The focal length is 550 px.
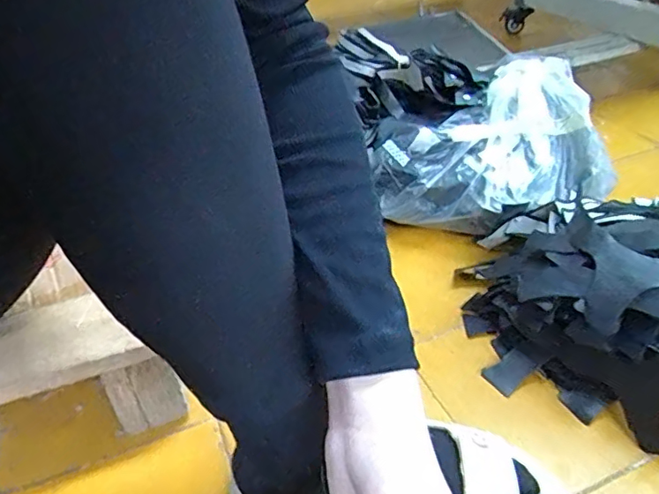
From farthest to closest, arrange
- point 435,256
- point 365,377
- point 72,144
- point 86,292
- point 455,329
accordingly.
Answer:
1. point 435,256
2. point 455,329
3. point 86,292
4. point 72,144
5. point 365,377

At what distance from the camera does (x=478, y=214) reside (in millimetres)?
659

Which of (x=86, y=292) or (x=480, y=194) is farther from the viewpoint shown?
(x=480, y=194)

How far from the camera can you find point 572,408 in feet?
1.660

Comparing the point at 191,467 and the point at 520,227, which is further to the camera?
the point at 520,227

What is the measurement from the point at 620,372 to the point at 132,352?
412 mm

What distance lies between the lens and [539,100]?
2.128 ft

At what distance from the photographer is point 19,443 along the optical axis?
1.701 ft

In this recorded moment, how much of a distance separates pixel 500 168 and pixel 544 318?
0.218m

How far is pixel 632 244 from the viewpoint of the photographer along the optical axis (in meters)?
0.482

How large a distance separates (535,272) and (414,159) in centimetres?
22.3

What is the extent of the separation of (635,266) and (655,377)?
0.092 m

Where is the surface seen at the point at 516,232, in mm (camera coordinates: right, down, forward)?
(211, -16, 623)

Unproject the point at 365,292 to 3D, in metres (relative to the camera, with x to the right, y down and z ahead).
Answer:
(0.018, 0.023, 0.278)

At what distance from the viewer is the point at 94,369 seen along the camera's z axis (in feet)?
1.467

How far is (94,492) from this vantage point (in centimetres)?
46.1

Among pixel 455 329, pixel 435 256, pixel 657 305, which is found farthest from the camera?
pixel 435 256

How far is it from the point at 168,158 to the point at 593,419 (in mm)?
423

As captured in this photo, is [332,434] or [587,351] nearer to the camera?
[332,434]

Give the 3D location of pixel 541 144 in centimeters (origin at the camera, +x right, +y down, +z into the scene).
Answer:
(25.7, -12.5, 67.2)

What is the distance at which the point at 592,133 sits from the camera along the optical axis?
640mm

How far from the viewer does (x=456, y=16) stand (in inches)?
38.40

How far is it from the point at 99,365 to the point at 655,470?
0.460 m
